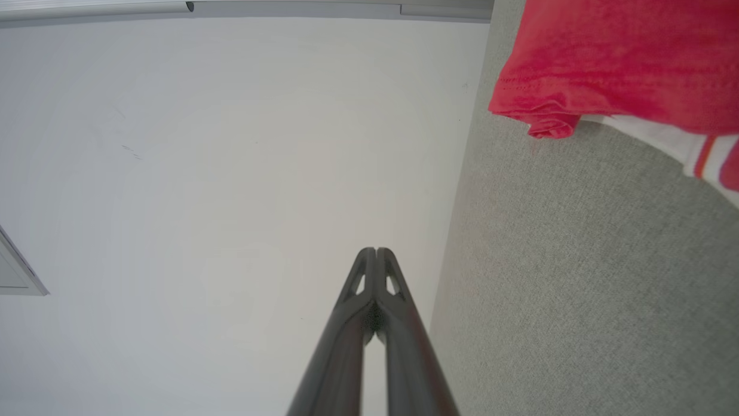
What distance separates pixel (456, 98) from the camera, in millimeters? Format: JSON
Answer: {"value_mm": 567}
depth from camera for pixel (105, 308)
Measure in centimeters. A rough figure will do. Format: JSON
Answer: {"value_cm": 78}
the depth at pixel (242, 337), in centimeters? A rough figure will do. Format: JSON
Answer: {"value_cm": 86}
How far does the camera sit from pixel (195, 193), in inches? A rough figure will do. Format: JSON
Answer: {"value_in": 25}
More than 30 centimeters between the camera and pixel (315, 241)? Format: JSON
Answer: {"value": true}
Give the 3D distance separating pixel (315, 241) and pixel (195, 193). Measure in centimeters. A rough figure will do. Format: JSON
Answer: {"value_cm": 28}
